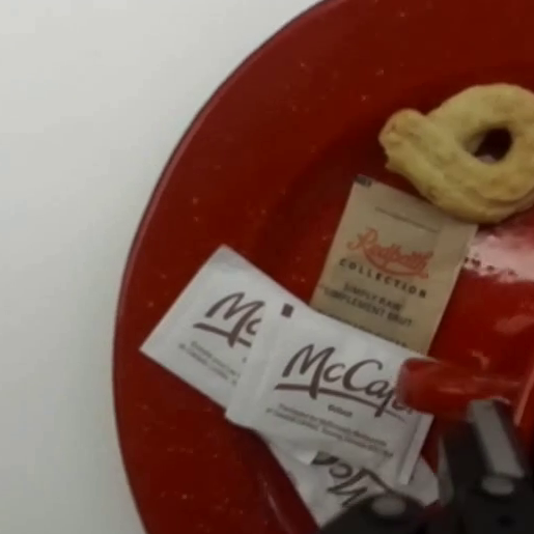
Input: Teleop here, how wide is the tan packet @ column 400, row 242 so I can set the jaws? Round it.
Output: Approx. 0.04 meters
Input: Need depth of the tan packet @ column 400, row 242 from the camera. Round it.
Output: Approx. 0.25 meters
